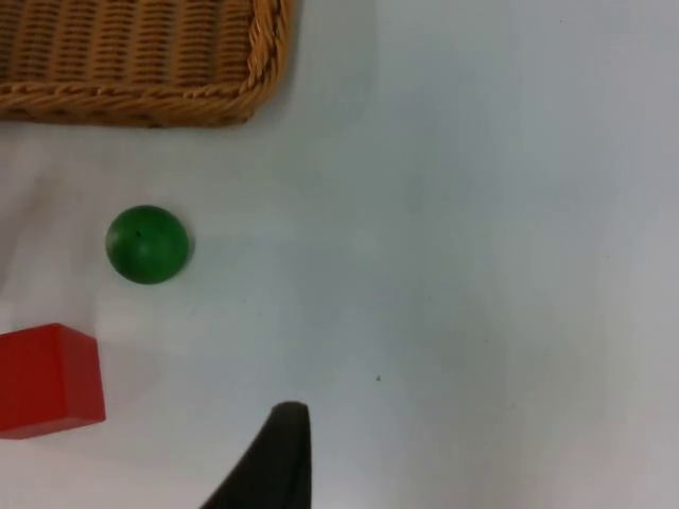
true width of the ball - 1.7 in
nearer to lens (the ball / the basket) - the ball
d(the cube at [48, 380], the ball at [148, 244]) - 3.3 in
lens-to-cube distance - 12.5 in
